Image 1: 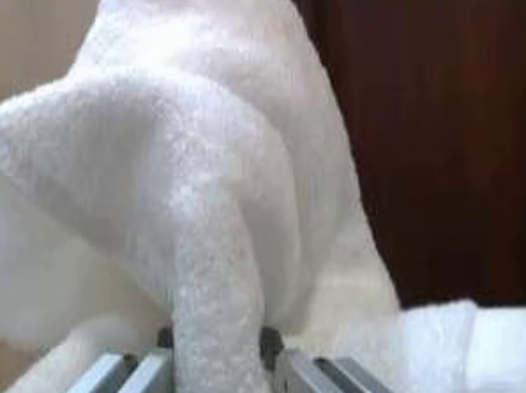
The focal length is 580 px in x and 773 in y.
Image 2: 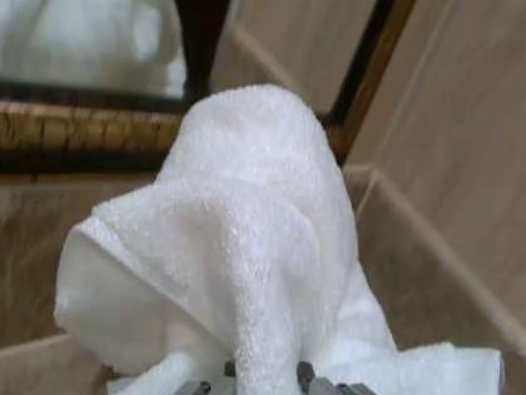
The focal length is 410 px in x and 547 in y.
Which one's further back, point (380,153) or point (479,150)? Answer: point (380,153)
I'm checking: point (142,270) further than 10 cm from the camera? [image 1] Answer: yes
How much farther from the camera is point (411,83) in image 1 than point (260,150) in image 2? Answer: 73.5 cm
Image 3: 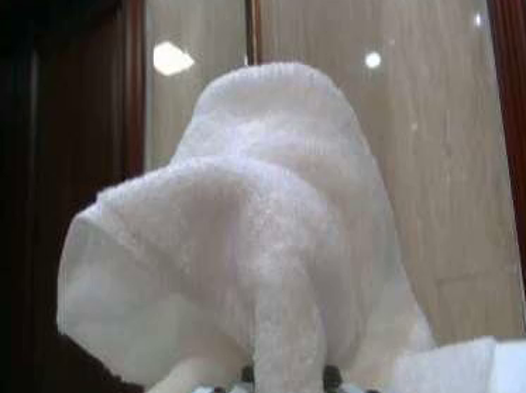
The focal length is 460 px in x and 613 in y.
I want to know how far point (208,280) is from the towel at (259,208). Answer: ~3.3 cm
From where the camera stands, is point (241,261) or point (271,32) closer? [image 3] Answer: point (241,261)
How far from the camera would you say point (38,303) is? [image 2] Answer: ~31.3 cm
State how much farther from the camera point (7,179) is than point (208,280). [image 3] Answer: ~129.7 cm
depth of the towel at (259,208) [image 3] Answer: ~19.8 cm
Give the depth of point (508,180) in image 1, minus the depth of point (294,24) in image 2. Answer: 27.7 cm
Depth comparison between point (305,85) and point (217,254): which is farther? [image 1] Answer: point (305,85)
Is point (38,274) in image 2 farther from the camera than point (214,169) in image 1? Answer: yes
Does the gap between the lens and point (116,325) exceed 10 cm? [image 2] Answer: yes
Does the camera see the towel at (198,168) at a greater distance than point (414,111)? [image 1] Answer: no
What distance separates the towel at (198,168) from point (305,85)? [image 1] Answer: ~6.4 cm
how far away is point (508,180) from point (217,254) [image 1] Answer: ~84.4 cm
